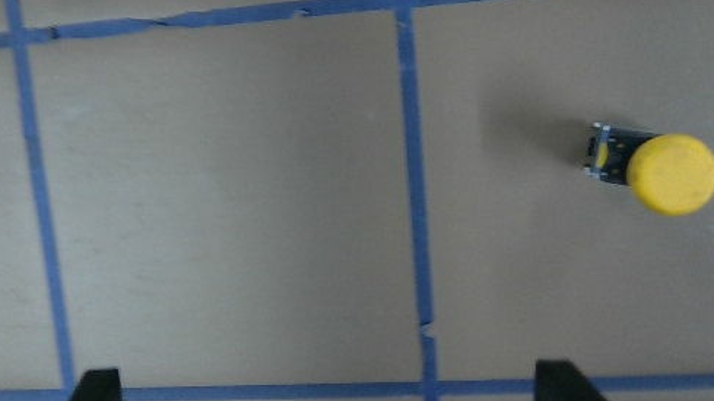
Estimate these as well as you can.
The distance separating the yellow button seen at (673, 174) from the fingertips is 235mm.
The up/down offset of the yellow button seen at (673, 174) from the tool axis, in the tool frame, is 22mm up.
